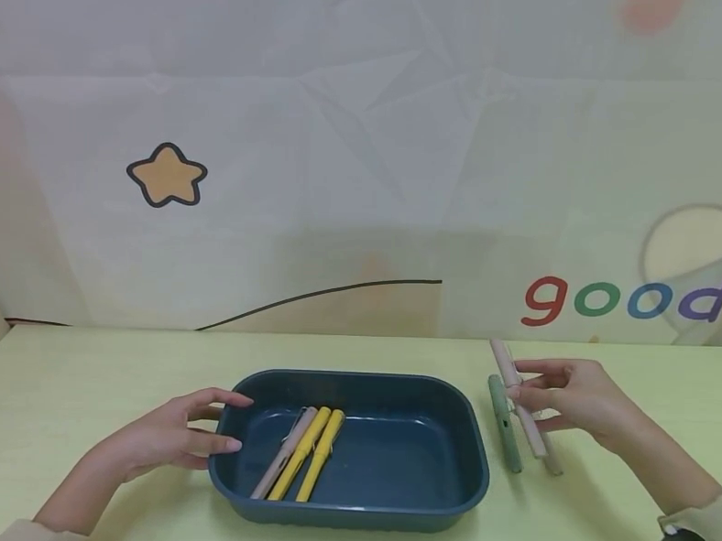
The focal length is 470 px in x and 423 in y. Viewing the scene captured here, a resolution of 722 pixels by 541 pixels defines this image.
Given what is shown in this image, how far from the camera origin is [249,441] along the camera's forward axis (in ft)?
1.56

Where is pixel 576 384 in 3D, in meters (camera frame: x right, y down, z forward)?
(0.185, 0.110, 0.417)

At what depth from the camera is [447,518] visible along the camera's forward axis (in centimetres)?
42.0

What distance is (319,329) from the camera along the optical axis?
25.16 inches

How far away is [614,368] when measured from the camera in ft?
2.21

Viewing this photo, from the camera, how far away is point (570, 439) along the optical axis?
50.5 centimetres

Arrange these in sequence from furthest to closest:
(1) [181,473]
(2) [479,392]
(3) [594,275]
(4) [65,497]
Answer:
(3) [594,275] → (2) [479,392] → (1) [181,473] → (4) [65,497]

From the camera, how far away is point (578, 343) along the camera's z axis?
2.218ft

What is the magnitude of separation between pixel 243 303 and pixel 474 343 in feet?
1.05

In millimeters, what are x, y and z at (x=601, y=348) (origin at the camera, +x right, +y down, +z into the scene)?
(332, 120, 674)

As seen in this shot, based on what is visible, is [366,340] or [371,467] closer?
[371,467]

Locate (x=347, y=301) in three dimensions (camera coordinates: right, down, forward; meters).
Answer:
(-0.019, 0.047, 0.629)

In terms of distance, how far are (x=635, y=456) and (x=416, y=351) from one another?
0.30m

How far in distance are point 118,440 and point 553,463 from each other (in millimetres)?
410

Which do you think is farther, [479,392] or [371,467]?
[479,392]

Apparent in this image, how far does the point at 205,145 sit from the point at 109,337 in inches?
12.68

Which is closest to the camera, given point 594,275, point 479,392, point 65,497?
point 65,497

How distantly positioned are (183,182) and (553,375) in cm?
45.5

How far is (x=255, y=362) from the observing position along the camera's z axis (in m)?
0.59

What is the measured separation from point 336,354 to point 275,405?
123mm

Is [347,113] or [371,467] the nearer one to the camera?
[371,467]

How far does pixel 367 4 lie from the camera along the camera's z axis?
461 millimetres

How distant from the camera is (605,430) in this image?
14.95 inches
